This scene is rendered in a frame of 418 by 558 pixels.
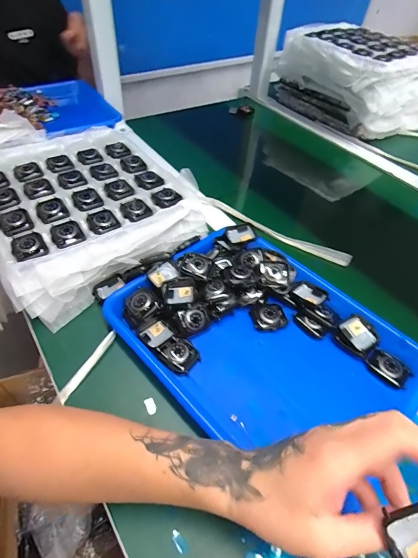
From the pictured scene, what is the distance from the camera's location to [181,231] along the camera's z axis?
1.598 feet

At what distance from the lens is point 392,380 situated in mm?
381

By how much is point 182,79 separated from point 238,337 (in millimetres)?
1381

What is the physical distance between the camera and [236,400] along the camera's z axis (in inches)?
15.21

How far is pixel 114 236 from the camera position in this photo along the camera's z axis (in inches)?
17.35

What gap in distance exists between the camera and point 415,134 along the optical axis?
2.705 ft

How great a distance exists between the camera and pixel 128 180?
1.717 ft

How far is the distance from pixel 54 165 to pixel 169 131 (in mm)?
522

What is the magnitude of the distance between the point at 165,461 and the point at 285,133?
94.0 cm

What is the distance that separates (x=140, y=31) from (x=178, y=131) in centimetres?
32.9

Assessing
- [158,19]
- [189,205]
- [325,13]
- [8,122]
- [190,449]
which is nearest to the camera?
[190,449]

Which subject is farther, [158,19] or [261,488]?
[158,19]

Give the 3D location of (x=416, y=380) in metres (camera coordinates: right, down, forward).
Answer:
(0.232, 0.114, 0.374)

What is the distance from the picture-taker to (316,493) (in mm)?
202

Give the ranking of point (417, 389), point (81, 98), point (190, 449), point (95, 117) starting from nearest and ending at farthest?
point (190, 449) → point (417, 389) → point (95, 117) → point (81, 98)

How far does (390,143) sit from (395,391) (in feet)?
2.22

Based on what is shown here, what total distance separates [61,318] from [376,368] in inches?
14.97

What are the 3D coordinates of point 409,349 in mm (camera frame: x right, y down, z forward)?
(234, 82, 390)

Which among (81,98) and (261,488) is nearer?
(261,488)

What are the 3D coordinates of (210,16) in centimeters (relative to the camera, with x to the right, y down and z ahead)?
(0.6, -91.3, 116.9)

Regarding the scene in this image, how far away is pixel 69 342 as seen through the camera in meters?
0.42

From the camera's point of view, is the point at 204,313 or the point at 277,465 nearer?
the point at 277,465

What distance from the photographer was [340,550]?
20.1 cm
